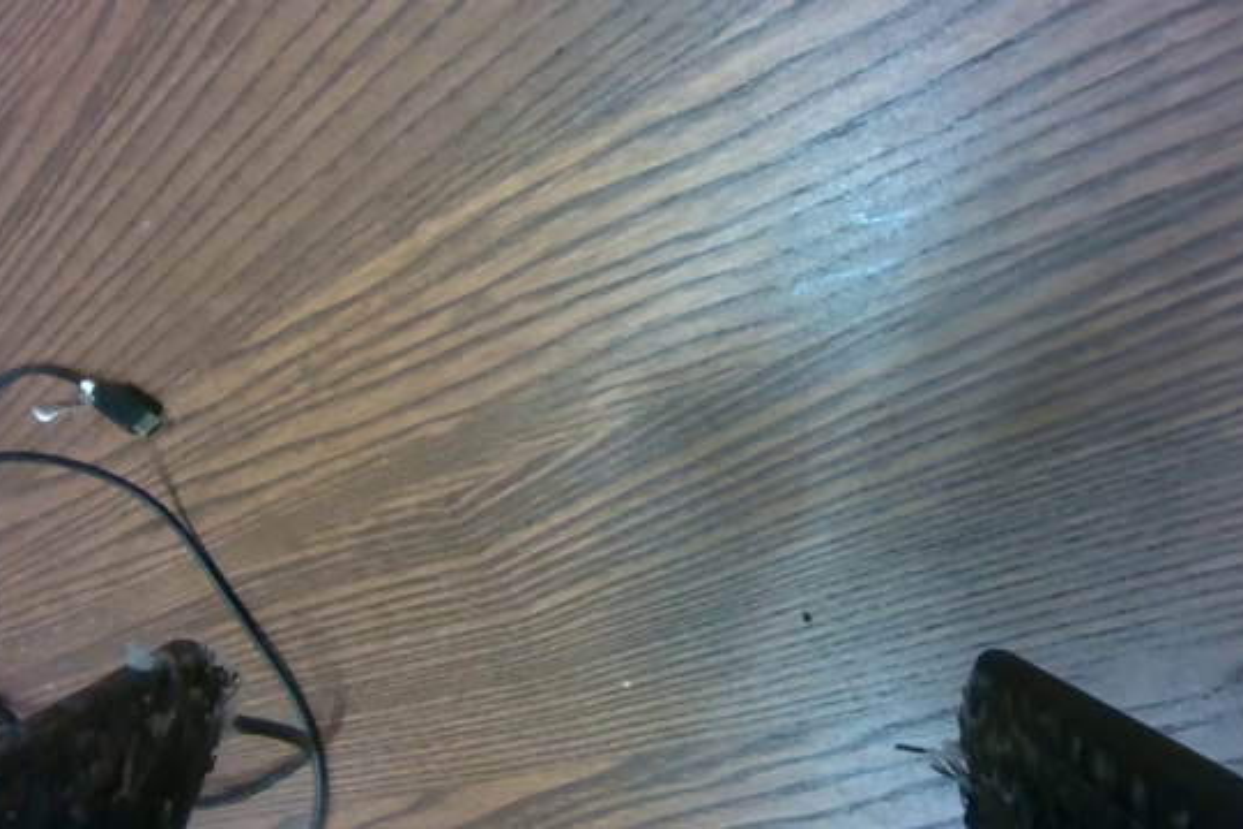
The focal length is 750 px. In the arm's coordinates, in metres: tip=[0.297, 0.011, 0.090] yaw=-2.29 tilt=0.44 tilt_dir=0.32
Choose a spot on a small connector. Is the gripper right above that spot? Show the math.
Small connector: pixel (116, 399)
Spot straight below the gripper: (756, 472)
Offset right in the image ~ -0.234 m
Offset up in the image ~ 0.001 m
Image right, in the arm's axes = (cos(yaw), sin(yaw)) = (cos(-2.29), sin(-2.29)) = (-0.659, -0.752)
Image up, in the arm's axes = (-sin(yaw), cos(yaw)) = (0.752, -0.659)
Move = offset right * image right + offset up * image up = -0.234 * (-0.659, -0.752) + 0.001 * (0.752, -0.659) = (0.155, 0.175) m
Goal = tip + move = (0.297, 0.011) + (0.155, 0.175) = (0.452, 0.186) m
Distance to move = sqrt(0.155**2 + 0.175**2) = 0.234 m
Lined up (within 0.02 m)? 0.234 >= 0.02, so no
